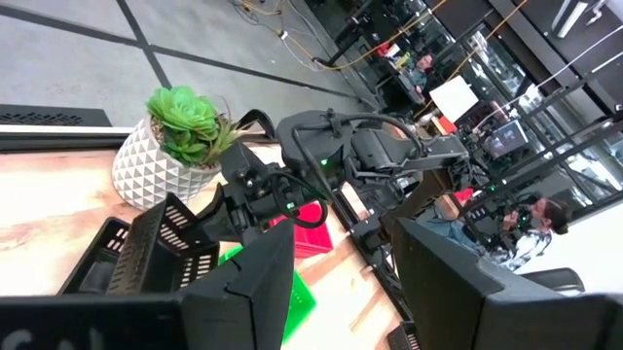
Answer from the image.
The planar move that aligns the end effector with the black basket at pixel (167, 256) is 201 millimetres left and 178 millimetres down.
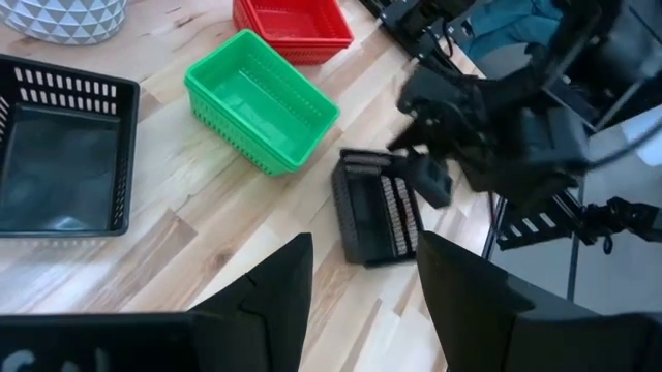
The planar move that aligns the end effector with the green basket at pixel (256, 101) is 116 millimetres left and 13 millimetres up.
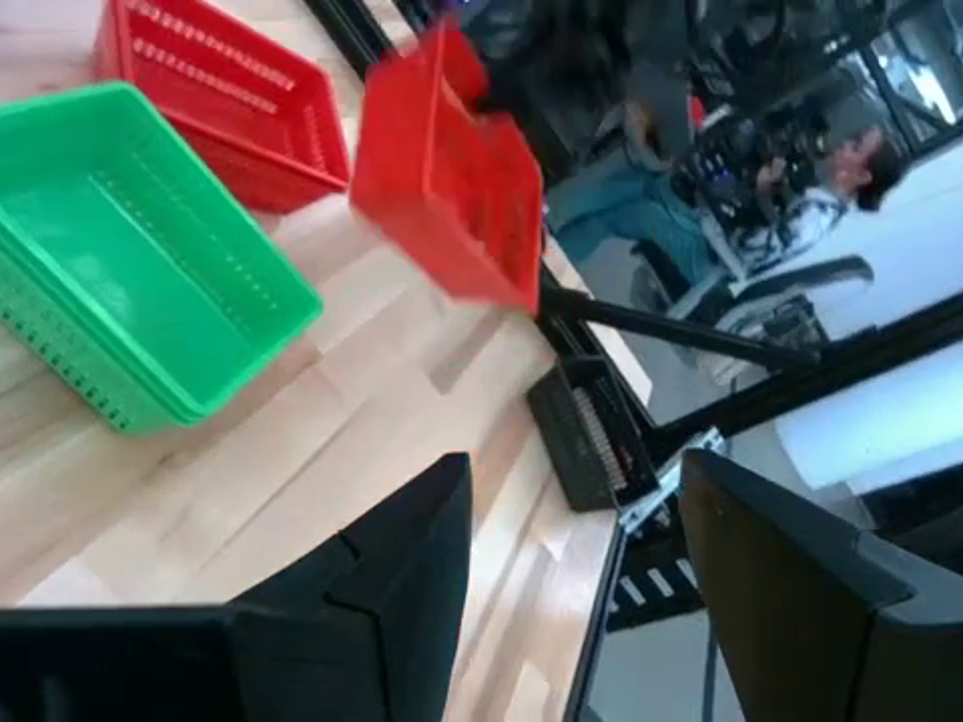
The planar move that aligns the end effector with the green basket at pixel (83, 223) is 245 millimetres left and 10 millimetres up.
